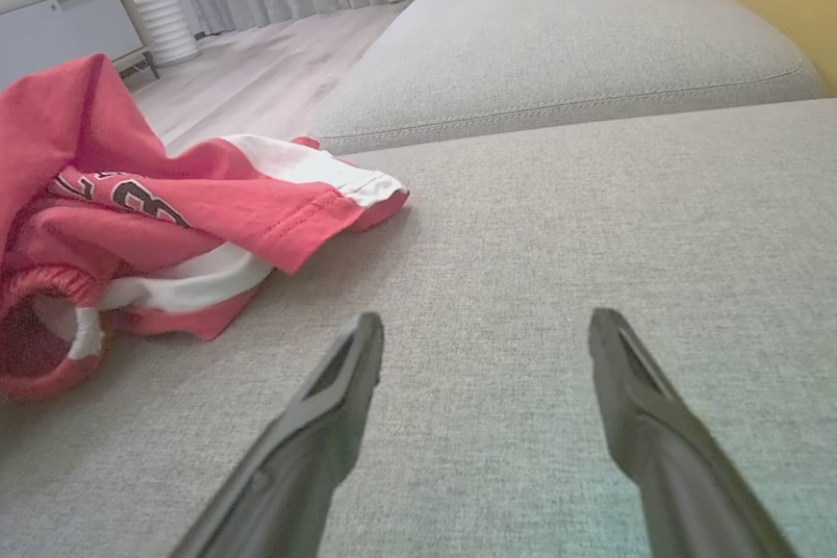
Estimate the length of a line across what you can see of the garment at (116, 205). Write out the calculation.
Actual size ≈ 11.3 cm
Edges: (63, 63), (165, 332)
Apparent size = sqrt((165 - 63)^2 + (332 - 63)^2) = 288 px
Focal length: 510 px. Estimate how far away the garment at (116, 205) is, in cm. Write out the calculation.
Distance = focal length * actual size / apparent size = 510 * 11.3 / 288 = 20.0 cm
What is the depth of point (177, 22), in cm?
276.8
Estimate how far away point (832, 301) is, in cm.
17.3
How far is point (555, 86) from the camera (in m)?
0.500
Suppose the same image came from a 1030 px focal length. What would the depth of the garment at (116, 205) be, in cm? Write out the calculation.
Distance = focal length * actual size / apparent size = 1030 * 11.3 / 288 = 40.4 cm
